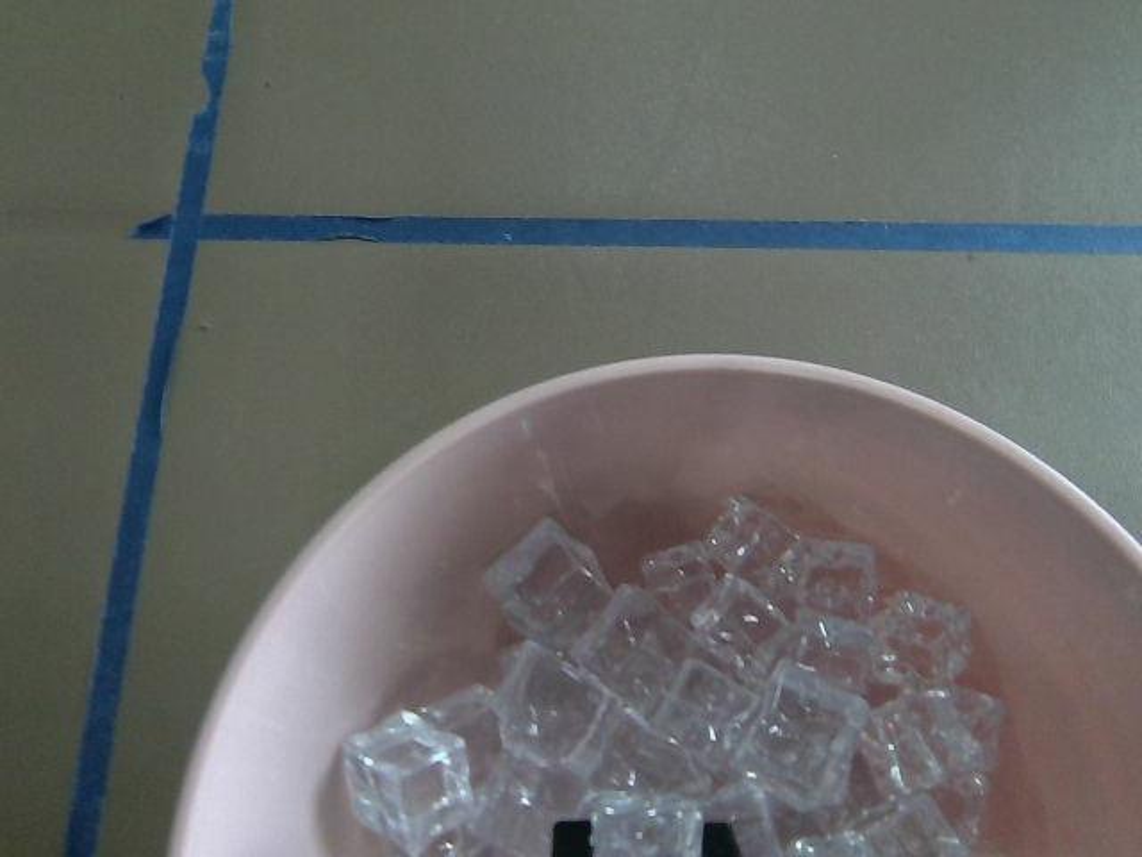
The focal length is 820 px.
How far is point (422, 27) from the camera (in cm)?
30.8
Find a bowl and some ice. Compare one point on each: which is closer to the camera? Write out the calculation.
Bowl: at (382, 620), depth ≈ 19.2 cm
Ice: at (548, 584), depth ≈ 21.5 cm
Comparison: 19.2 < 21.5
Closer: bowl
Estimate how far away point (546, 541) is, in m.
0.217
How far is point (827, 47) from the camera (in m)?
0.299
